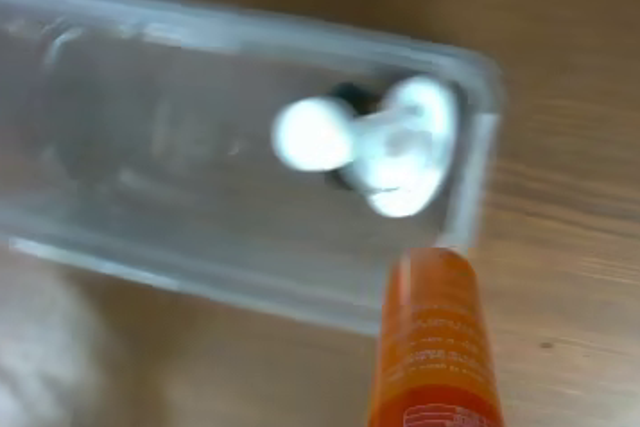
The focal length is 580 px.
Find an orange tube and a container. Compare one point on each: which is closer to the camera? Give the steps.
Orange tube: pixel (434, 392), depth ≈ 9.8 cm
Container: pixel (51, 140), depth ≈ 39.8 cm
Comparison: 9.8 < 39.8
Closer: orange tube
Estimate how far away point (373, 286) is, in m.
0.380
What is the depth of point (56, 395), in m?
0.450
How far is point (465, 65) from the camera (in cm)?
33.6
